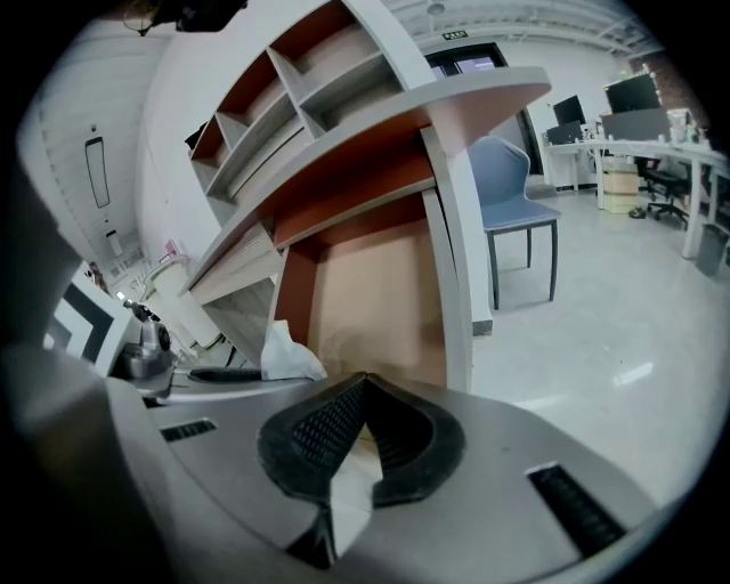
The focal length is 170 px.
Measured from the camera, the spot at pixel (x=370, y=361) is 166 mm away.
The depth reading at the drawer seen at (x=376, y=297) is 187 mm.
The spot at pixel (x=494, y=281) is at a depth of 700 mm.
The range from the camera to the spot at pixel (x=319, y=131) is 367 mm.
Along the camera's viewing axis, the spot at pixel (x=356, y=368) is 170 mm out.
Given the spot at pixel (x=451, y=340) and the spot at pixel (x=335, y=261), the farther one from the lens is the spot at pixel (x=335, y=261).
